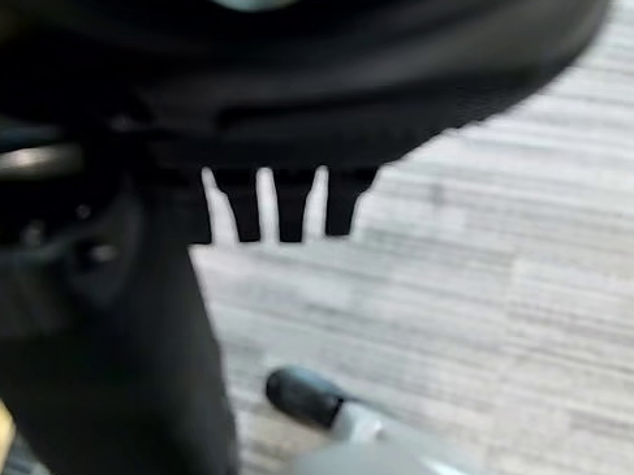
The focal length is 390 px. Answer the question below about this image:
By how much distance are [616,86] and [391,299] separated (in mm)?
448

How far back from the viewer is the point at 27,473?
1.788ft

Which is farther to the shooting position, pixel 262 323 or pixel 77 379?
pixel 262 323

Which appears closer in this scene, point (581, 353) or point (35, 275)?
point (35, 275)

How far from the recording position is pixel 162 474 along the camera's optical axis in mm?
97

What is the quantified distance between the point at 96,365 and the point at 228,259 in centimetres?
53.0

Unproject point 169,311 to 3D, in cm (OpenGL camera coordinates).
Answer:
(-3.3, -1.6, -8.5)

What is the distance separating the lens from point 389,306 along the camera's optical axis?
554 millimetres

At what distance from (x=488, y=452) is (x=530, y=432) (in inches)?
2.20

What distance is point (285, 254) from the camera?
588 millimetres

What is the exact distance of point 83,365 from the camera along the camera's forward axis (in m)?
0.074

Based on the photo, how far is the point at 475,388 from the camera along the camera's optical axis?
51.5 cm

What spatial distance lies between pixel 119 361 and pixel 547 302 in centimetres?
57.2

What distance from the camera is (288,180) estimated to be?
11.0 cm

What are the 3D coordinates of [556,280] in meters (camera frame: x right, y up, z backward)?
(0.314, -0.057, -0.540)

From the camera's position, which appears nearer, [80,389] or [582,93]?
[80,389]

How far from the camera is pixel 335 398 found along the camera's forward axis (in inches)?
19.97

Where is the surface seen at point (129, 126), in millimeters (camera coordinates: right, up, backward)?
(-28, 17, -58)

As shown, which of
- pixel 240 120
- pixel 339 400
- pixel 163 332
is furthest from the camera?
pixel 339 400

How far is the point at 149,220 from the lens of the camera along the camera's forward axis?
0.076 meters

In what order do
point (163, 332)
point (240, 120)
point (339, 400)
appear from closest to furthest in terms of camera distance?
point (240, 120)
point (163, 332)
point (339, 400)

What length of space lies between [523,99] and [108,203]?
72 millimetres

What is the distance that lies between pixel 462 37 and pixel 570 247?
1.935 ft
